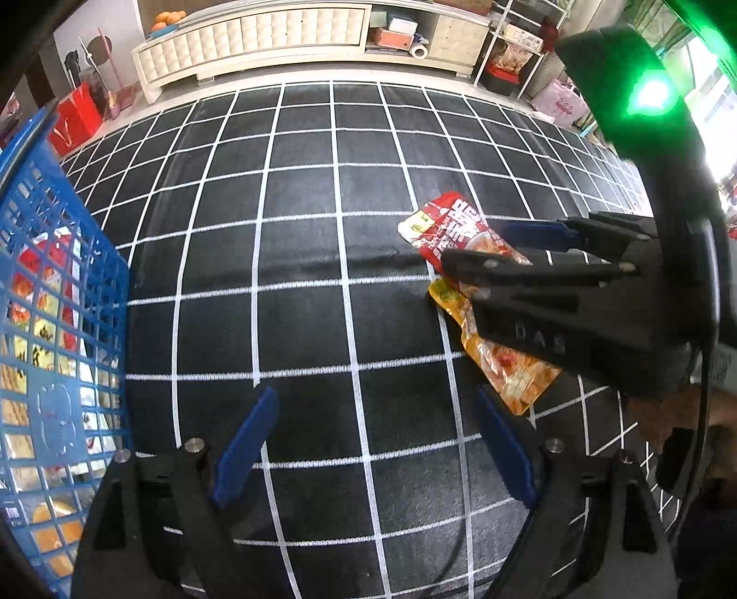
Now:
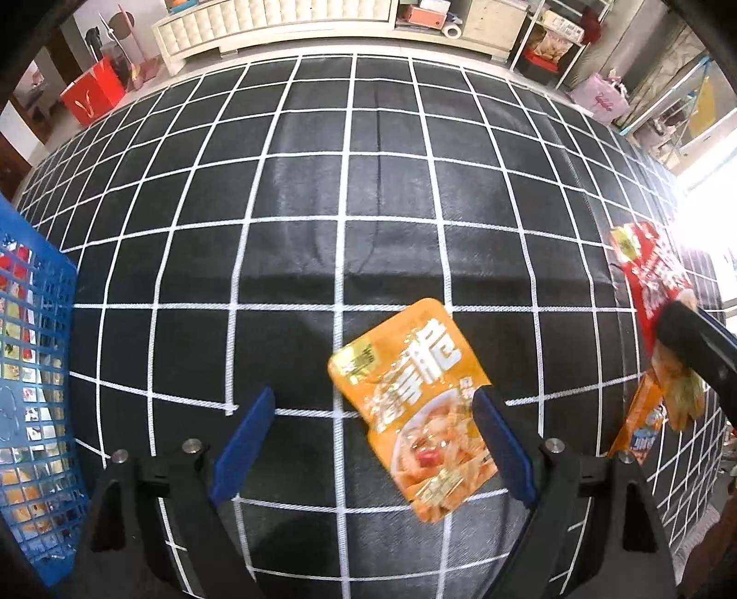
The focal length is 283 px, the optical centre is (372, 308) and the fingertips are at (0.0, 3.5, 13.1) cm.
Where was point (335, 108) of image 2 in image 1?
[321, 129]
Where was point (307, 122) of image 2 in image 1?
[299, 141]
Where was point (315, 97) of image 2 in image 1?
[302, 119]
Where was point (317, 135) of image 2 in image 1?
[308, 151]
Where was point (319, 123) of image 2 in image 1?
[310, 141]
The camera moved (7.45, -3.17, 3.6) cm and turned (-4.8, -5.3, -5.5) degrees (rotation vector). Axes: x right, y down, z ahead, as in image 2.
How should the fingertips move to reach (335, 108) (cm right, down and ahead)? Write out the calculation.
In image 1: (321, 129)
Lens distortion: too large to triangulate
Estimated depth ~ 16.0 cm
Right of the camera ~ -2.6 cm
Down from the camera ~ -14.0 cm
From the fingertips = (right, down, depth) - fingertips = (-2.6, -14.0, 16.0) - (0.0, 3.5, 13.1) = (-2.6, -17.5, 2.9) cm
Would closing now pinch that exact spot? no
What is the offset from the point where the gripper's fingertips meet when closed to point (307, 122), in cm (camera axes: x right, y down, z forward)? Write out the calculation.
In image 1: (299, 141)
Lens distortion: too large to triangulate
Estimated depth ~ 15.5 cm
Right of the camera ~ -4.3 cm
Down from the camera ~ -12.4 cm
From the fingertips = (right, down, depth) - fingertips = (-4.3, -12.4, 15.5) - (0.0, 3.5, 13.1) = (-4.3, -15.9, 2.4) cm
Would closing now pinch that exact spot? no
